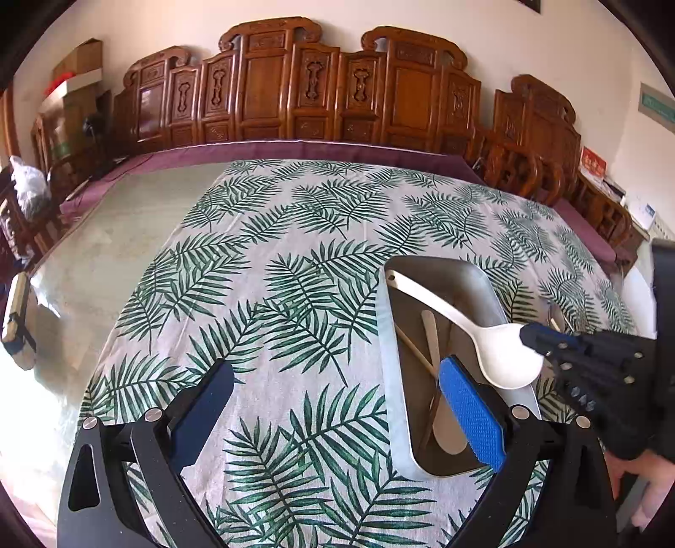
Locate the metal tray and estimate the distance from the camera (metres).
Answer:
[390,379], 0.198 metres

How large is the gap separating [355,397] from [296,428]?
0.190 ft

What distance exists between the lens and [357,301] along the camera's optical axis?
28.6 centimetres

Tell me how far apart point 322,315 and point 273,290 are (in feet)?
0.213

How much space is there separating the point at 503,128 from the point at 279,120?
1.148 meters

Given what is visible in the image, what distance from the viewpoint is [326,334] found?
25.5cm

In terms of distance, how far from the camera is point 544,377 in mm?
224

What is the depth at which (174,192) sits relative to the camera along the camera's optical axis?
0.452 metres

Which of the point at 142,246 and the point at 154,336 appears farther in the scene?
the point at 142,246

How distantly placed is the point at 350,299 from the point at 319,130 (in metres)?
1.073

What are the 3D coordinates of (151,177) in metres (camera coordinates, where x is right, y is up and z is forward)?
(-0.499, 0.294, 0.519)

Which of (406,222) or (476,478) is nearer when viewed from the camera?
(476,478)

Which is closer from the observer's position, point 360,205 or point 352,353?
point 352,353

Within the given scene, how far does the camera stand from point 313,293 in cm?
29.0

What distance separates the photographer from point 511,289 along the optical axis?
316 mm

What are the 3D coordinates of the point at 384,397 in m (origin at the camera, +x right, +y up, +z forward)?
(0.042, -0.098, 0.213)

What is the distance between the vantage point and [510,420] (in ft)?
0.204

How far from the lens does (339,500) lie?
0.149 metres
